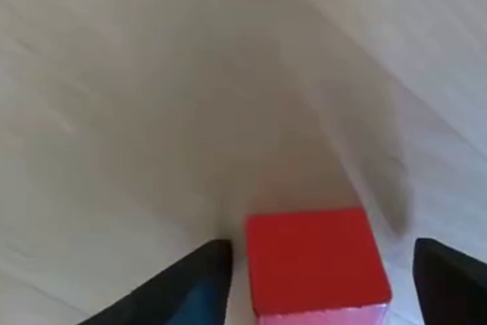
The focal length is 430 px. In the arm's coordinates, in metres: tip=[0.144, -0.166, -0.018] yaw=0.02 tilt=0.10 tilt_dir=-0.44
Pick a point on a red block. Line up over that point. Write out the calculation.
Red block: pixel (317, 274)
Spot straight below the gripper: (316, 268)
Error right in the image ≈ -0.003 m
Error up in the image ≈ 0.009 m
Image right, in the arm's axes = (cos(yaw), sin(yaw)) = (cos(0.02), sin(0.02)) = (1.000, 0.020)
Image up, in the arm's axes = (-sin(yaw), cos(yaw)) = (-0.020, 1.000)
Move = error right × image right + error up × image up = -0.003 × (1.000, 0.020) + 0.009 × (-0.020, 1.000) = (-0.003, 0.009) m
Goal = tip + move = (0.144, -0.166) + (-0.003, 0.009) = (0.141, -0.157) m
Distance to move = √((-0.003)² + 0.009²) = 0.009 m
Lined up before moving (within 0.02 m)? 0.009 < 0.02, so yes
